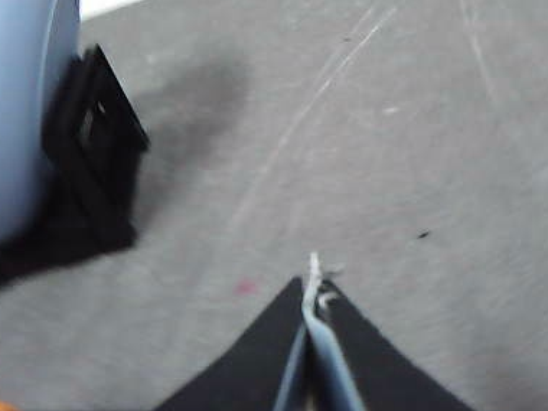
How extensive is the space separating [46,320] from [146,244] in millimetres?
63

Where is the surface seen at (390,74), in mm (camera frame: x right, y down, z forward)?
(79, -89, 434)

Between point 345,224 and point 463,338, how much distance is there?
0.094 m

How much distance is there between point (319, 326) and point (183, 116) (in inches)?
15.37

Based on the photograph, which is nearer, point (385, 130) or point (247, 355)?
point (247, 355)

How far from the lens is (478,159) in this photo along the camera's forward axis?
0.334m

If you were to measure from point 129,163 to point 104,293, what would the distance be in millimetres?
108

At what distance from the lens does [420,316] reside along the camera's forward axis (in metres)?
0.269

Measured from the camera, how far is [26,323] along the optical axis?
1.153ft

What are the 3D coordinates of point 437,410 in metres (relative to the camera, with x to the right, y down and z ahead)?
(0.020, 0.026, 0.082)

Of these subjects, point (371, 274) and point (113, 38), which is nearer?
point (371, 274)

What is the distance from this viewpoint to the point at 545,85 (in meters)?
0.364

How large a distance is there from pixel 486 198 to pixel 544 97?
0.089 metres

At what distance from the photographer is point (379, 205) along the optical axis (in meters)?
0.331

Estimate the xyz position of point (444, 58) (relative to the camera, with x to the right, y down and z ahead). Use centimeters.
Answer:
(11.5, -9.9, 42.7)

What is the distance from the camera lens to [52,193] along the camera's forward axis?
1.205ft

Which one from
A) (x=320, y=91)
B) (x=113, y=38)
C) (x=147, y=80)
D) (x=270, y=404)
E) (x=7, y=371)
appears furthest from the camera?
(x=113, y=38)

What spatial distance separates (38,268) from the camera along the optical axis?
0.380 metres

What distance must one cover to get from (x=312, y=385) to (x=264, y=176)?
272 millimetres

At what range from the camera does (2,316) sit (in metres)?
0.364

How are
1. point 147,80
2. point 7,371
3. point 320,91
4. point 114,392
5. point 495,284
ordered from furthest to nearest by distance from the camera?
point 147,80, point 320,91, point 7,371, point 114,392, point 495,284

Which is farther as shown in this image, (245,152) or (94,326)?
(245,152)

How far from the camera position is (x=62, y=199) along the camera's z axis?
1.227 feet
